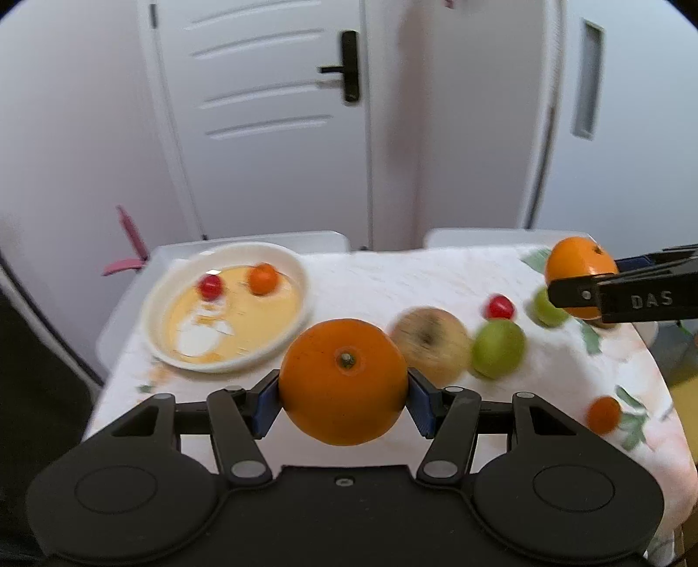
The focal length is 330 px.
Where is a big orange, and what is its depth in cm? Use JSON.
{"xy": [343, 378], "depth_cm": 11.8}
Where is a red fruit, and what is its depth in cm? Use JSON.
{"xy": [497, 308], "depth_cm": 31.8}
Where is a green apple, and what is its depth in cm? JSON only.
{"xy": [500, 341], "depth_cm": 25.2}
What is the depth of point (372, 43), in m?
0.846
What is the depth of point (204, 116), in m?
1.005
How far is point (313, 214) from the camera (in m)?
1.327
